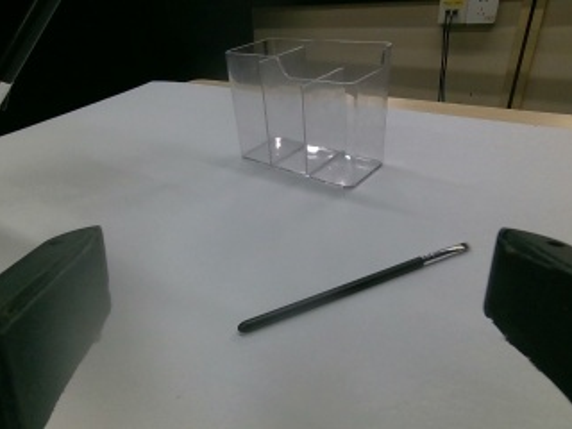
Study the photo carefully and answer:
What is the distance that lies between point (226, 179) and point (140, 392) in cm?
20.5

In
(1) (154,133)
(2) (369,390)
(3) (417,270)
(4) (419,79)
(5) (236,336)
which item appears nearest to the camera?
(2) (369,390)

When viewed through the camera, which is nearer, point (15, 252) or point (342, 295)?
point (342, 295)

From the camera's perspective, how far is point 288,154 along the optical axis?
1.110ft

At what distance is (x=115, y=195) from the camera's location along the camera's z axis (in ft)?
1.11

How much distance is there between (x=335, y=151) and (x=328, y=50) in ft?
0.31

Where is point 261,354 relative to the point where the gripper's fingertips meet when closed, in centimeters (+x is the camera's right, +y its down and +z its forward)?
(-1.3, 6.3, 7.7)

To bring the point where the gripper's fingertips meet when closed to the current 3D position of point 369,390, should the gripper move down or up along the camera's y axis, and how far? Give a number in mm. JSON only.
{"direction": "down", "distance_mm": 71}

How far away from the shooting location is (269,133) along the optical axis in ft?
1.12

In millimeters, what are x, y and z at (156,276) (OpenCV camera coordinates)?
(-83, 40, 244)

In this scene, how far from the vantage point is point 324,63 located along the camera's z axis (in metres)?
0.34

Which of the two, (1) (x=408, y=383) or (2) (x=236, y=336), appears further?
(2) (x=236, y=336)

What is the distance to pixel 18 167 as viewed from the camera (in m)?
0.41

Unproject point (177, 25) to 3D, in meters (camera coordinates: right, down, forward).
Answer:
(-0.310, -0.540, 1.086)

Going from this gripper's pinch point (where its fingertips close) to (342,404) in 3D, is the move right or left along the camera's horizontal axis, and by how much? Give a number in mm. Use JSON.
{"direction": "right", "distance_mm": 23}

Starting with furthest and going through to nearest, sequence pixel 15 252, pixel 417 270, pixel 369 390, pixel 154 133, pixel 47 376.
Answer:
pixel 154 133 > pixel 15 252 > pixel 417 270 > pixel 369 390 > pixel 47 376

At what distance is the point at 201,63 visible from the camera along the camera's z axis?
1203mm

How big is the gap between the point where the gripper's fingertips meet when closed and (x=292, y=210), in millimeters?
185

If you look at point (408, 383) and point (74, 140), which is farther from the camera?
point (74, 140)

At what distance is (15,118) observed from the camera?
2.536ft

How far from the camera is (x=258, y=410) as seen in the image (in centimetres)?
16.7

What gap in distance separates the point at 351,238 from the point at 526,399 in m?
0.13

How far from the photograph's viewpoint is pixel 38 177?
0.39m

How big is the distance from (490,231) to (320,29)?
59.06 inches

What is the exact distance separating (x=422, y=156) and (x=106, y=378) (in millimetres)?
300

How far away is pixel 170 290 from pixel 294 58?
22.2 cm

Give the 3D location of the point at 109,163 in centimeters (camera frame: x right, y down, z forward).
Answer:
(-18.6, -5.4, 39.8)
